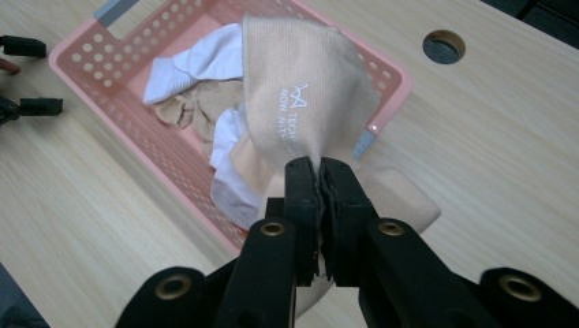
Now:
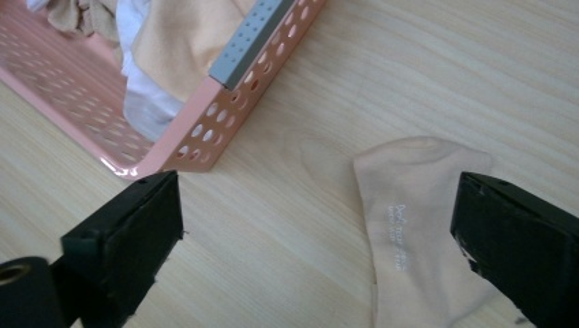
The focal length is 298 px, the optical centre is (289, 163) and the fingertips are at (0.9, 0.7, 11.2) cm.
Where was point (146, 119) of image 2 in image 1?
[224, 202]
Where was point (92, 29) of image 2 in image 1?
[187, 124]
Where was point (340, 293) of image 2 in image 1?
out of view
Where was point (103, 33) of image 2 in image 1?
[200, 132]
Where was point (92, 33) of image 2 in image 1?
[186, 126]
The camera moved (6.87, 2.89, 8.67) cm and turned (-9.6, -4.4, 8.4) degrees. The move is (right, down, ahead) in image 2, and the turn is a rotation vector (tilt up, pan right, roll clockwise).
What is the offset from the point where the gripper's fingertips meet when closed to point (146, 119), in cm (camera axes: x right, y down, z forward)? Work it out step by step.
Same point in image 1: (224, 202)
Lens distortion: small
Without the rotation = (224, 202) rotated by (9.6, 4.4, -8.4) degrees = (251, 159)
Parallax in x = 251 - 146 = 105 px
Pixels from centre = 251 - 289 = -38 px
Depth = (focal length * move right - pixels from centre * move ahead) / parallax = (298 * 6.87 - (-38) * 8.67) / 105 = (2047.26 - (-329.46)) / 105 = 2376.72 / 105 = 22.6 cm
Right of the camera = (x - centre x) * depth / focal length = (146 - 289) * 22.6 / 298 = -10.8 cm
Down from the camera = (y - centre y) * depth / focal length = (119 - 163) * 22.6 / 298 = -3.3 cm
From the fingertips = (right, down, depth) - fingertips = (-10.8, -3.3, 22.6) - (0.9, 0.7, 11.2) = (-11.7, -4.0, 11.4) cm
Between the fingers? no
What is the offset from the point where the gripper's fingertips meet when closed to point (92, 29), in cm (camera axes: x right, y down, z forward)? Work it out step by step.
Same point in image 1: (187, 124)
Lens distortion: small
Without the rotation = (187, 124) rotated by (9.6, 4.4, -8.4) degrees = (201, 87)
Parallax in x = 201 - 92 = 109 px
Pixels from centre = 201 - 289 = -88 px
Depth = (focal length * move right - pixels from centre * move ahead) / parallax = (298 * 6.87 - (-88) * 8.67) / 109 = (2047.26 - (-762.96)) / 109 = 2810.22 / 109 = 25.8 cm
Right of the camera ~ -17.2 cm
Down from the camera ~ -11.8 cm
From the fingertips = (right, down, depth) - fingertips = (-17.2, -11.8, 25.8) - (0.9, 0.7, 11.2) = (-18.1, -12.5, 14.6) cm
Between the fingers? no
